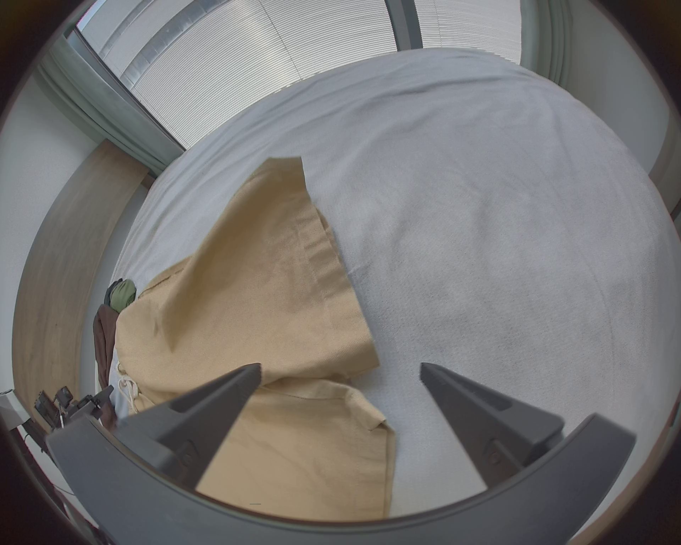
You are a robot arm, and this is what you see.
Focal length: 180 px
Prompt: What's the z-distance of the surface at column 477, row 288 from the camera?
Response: 108 millimetres

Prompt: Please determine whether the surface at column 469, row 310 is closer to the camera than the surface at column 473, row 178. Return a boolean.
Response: true

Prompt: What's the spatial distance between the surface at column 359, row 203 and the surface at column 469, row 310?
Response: 129 millimetres

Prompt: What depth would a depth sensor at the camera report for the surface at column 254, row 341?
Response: 131 millimetres

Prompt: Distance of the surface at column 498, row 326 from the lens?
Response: 94 millimetres

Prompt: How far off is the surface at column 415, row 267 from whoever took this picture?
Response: 128 millimetres

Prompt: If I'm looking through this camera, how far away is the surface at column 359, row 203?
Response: 167 millimetres

